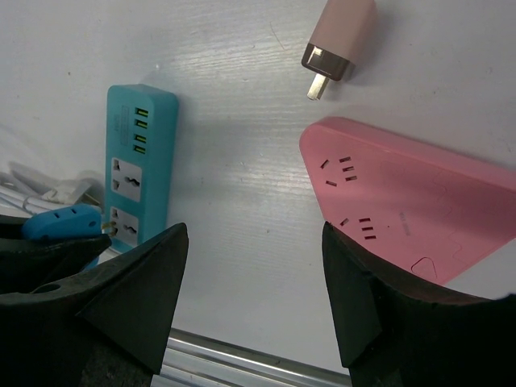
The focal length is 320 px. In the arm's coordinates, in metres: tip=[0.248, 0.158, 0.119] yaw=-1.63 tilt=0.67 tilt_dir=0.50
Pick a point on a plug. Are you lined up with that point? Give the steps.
Plug: at (347, 22)
Going straight down, the gripper lands at: (314, 174)
Error right in the image ≈ 0.024 m
Error up in the image ≈ 0.098 m
Image right, in the arm's axes = (cos(yaw), sin(yaw)) = (cos(-1.63), sin(-1.63)) = (-0.059, -0.998)
Image up, in the arm's axes = (-sin(yaw), cos(yaw)) = (0.998, -0.059)
Move = error right × image right + error up × image up = 0.024 × (-0.059, -0.998) + 0.098 × (0.998, -0.059) = (0.096, -0.030) m
New position = tip + move = (0.248, 0.158) + (0.096, -0.030) = (0.344, 0.128) m
Length of the move = √(0.096² + (-0.030)²) = 0.101 m
Lined up (within 0.02 m)? 0.101 ≥ 0.02, so no
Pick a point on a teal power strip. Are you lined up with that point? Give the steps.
Teal power strip: at (142, 112)
Going straight down, the gripper lands at: (314, 174)
Error right in the image ≈ -0.133 m
Error up in the image ≈ 0.046 m
Image right, in the arm's axes = (cos(yaw), sin(yaw)) = (cos(-1.63), sin(-1.63)) = (-0.059, -0.998)
Image up, in the arm's axes = (-sin(yaw), cos(yaw)) = (0.998, -0.059)
Move = error right × image right + error up × image up = -0.133 × (-0.059, -0.998) + 0.046 × (0.998, -0.059) = (0.054, 0.130) m
New position = tip + move = (0.248, 0.158) + (0.054, 0.130) = (0.302, 0.288) m
Length of the move = √(0.054² + 0.130²) = 0.141 m
Lined up (within 0.02 m)? 0.141 ≥ 0.02, so no
